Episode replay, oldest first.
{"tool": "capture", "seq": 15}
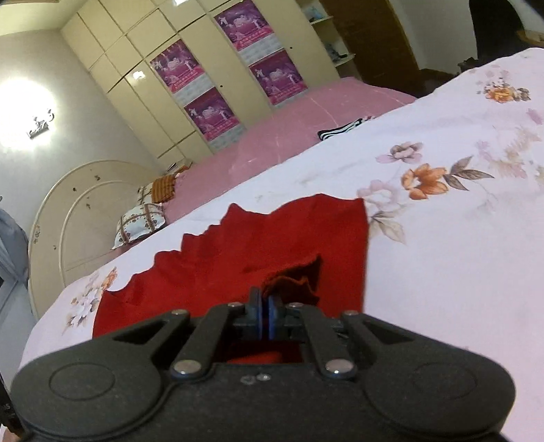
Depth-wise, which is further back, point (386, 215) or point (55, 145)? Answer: Point (55, 145)
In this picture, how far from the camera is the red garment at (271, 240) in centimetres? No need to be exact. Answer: 25 cm
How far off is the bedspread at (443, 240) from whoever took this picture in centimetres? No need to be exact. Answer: 17 cm
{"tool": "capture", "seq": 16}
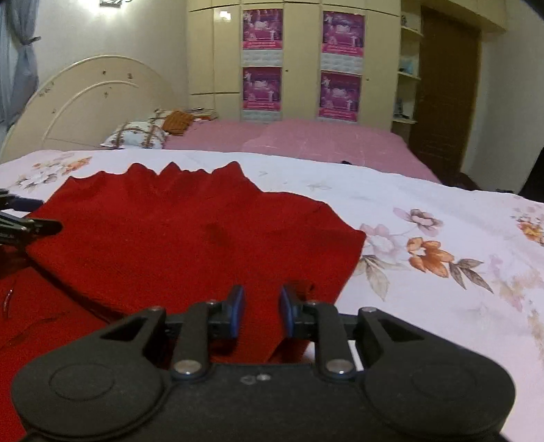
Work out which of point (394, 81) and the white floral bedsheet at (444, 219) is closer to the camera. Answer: The white floral bedsheet at (444, 219)
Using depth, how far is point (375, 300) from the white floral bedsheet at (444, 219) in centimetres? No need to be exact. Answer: 17 cm
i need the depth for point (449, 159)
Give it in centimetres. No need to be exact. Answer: 272 cm
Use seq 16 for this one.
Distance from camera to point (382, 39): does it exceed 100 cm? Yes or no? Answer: Yes
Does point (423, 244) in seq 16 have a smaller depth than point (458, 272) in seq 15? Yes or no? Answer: No
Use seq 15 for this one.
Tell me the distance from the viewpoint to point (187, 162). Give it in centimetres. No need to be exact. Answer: 263 cm
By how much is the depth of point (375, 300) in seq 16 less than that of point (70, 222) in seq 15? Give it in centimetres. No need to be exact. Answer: 112 cm
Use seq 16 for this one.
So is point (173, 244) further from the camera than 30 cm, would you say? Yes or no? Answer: No
